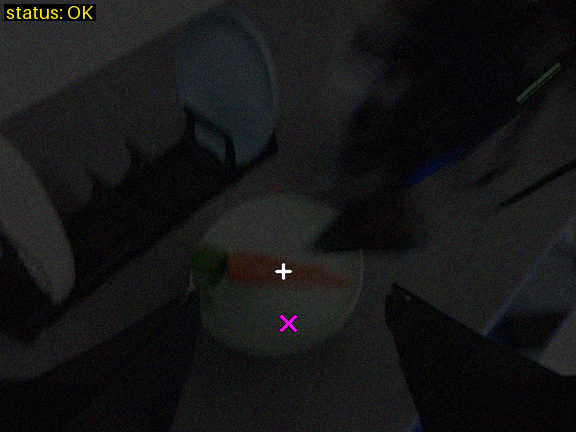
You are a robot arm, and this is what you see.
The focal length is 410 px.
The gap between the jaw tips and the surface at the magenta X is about 33.6 cm.
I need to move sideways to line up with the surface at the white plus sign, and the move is 1.3 cm to the left.
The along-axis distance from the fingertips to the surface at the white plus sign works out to 30.6 cm.
